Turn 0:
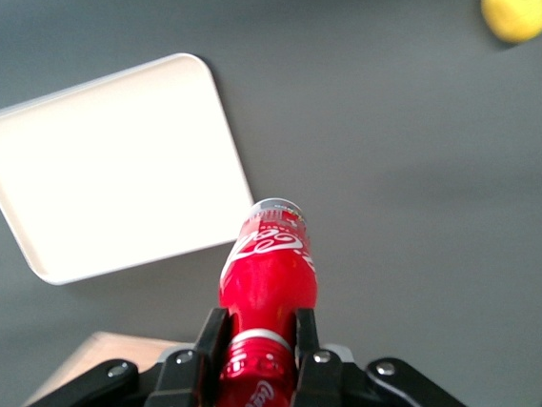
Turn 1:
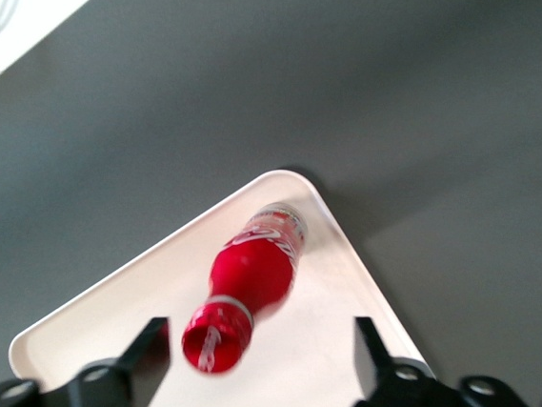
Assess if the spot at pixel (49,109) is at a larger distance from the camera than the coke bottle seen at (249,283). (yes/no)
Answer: Yes.
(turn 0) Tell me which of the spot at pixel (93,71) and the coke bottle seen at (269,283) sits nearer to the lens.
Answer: The coke bottle seen at (269,283).
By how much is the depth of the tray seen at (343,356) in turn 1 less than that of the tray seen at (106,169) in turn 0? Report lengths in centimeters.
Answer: 19.6 centimetres.
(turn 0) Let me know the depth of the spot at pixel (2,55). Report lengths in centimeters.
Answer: 50.2 centimetres.
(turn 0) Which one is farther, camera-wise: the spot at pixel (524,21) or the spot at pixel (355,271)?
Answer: The spot at pixel (355,271).
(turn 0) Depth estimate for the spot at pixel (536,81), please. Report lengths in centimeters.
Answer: 46.0 centimetres.
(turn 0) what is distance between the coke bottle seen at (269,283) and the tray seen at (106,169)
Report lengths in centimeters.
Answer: 46.0 centimetres.
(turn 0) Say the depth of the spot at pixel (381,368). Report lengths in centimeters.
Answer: 10.1 centimetres.
